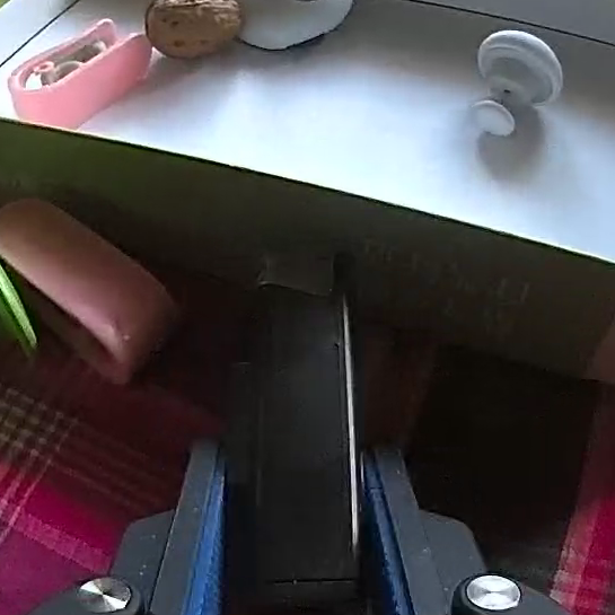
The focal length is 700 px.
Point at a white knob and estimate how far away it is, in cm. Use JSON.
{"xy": [508, 73], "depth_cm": 18.0}
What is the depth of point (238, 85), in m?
0.207
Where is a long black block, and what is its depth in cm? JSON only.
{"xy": [301, 435], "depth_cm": 10.6}
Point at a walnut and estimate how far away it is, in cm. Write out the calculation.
Location: (192, 19)
Endpoints: (143, 21), (242, 21)
Apparent size = 242 - 143 = 99 px
True size: about 3.1 cm
Distance from the camera = focal length * true size / apparent size = 700 * 3.1 / 99 = 21.9 cm
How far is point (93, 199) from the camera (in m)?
0.153
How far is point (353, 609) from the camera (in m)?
0.095
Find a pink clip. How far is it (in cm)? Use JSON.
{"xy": [79, 73], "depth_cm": 18.8}
